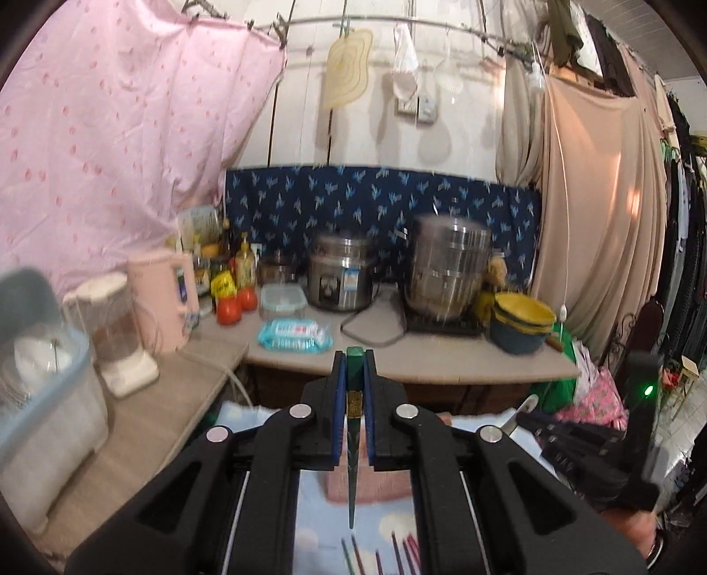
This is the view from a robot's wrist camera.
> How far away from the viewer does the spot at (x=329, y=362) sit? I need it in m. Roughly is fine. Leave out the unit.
0.69
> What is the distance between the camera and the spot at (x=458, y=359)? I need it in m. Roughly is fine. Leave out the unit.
0.74
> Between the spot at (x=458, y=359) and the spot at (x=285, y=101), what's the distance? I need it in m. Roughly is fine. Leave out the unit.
1.31
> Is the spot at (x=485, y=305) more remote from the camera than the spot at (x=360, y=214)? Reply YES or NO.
NO
